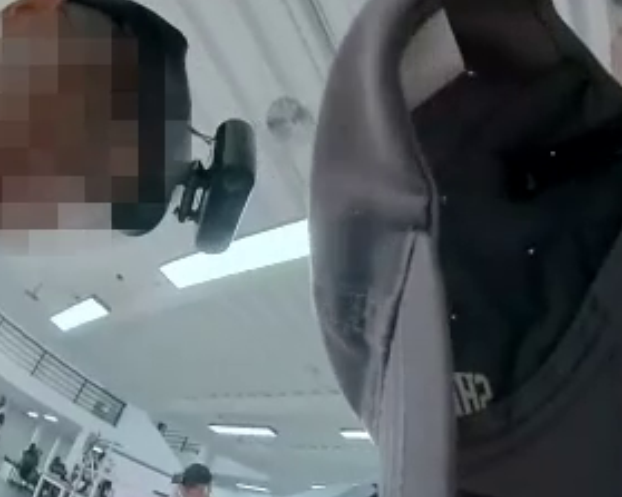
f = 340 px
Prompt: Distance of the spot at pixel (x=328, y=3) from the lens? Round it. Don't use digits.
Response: One hundred thirty-two centimetres

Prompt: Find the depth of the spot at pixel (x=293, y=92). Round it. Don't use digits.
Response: One hundred sixty-two centimetres

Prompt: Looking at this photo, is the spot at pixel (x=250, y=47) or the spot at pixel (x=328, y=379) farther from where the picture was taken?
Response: The spot at pixel (x=328, y=379)

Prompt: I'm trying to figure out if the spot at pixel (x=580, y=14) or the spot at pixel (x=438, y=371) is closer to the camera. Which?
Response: The spot at pixel (x=438, y=371)

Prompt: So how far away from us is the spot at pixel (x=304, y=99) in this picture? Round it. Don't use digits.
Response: One hundred sixty-two centimetres

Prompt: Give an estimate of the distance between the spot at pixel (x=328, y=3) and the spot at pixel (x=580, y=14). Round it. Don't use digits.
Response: Ninety-six centimetres

